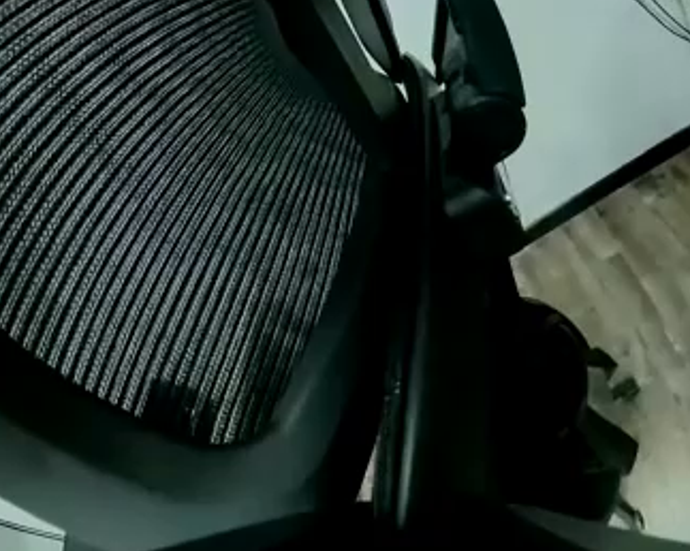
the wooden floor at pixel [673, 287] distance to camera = 66 cm
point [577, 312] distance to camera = 89 cm
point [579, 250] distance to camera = 99 cm
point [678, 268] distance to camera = 67 cm
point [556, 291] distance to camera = 99 cm
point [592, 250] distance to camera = 95 cm
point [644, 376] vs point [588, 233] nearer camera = point [644, 376]
